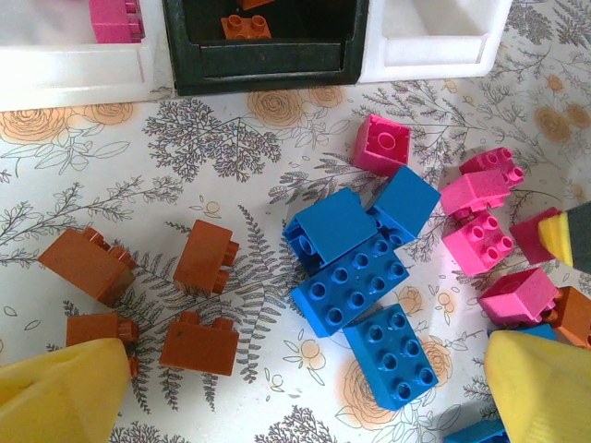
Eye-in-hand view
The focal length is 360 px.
Q: Looking down the gripper's axis, how far ahead of the tips is the pink lego at (382, 143)? In mm, please. Digits only.
A: 175
Q: Looking down the gripper's axis, how far ahead of the tips is the orange-brown brick at (99, 268)? In mm, please. Digits only.
A: 65
Q: Looking down the gripper's axis, how far ahead of the tips is the orange brick at (238, 28)? In mm, please. Digits only.
A: 198
Q: What lateral offset separates the orange brick at (238, 28) from the gripper's fingertips? In mm, please. Digits only. Count right as positive.
A: -42
Q: can u tell if the orange-brown brick at (99, 268) is left or right of gripper
A: left
Q: If the end effector should aim straight at the pink lego at (382, 143), what in-plane move is needed? In mm, please. Digits only. Use signs: + is right and up.
A: (55, 13)
Q: From the end effector's own viewpoint, up or down to point at the orange brick at (238, 28)?
A: up
